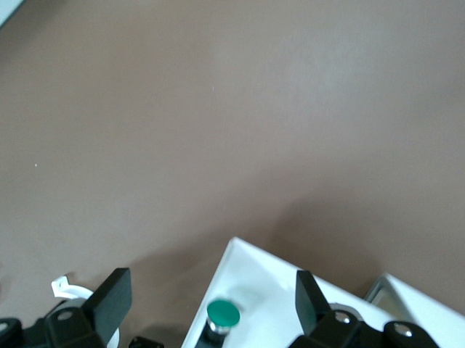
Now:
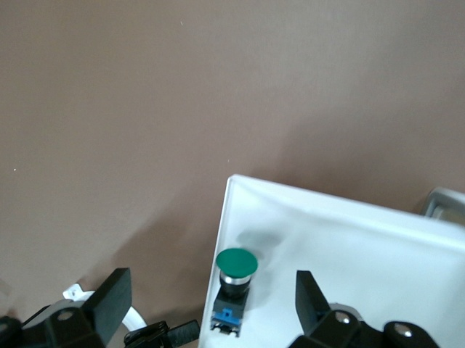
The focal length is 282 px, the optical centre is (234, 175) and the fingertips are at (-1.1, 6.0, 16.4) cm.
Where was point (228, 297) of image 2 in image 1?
[209, 340]
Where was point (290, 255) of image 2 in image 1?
[269, 313]
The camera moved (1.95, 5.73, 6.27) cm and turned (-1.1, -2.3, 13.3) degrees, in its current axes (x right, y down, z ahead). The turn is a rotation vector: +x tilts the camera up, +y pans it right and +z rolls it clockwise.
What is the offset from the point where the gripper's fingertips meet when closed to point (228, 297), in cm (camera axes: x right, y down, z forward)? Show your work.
In image 1: (209, 340)
Lens distortion: too large to triangulate
Estimated depth ~ 26.7 cm
Right of the camera ~ -0.5 cm
Down from the camera ~ 11.7 cm
From the fingertips = (right, down, depth) - fingertips = (-0.5, 11.7, 26.7) - (-1.1, 6.0, 16.4) = (0.6, 5.7, 10.3) cm
Between the fingers? no
